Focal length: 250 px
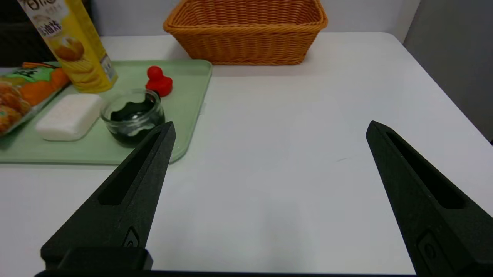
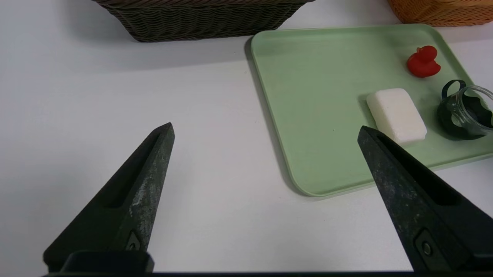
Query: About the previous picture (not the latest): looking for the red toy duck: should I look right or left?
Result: left
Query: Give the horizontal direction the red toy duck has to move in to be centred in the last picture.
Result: left
